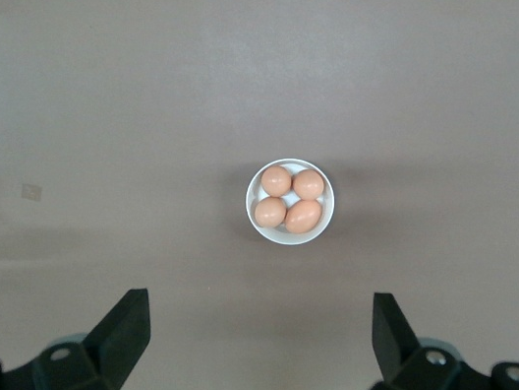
Query: Report fingertip-to-egg at (305, 213) range. Measure in cm. Format: JSON
Result: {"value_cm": 34.8}
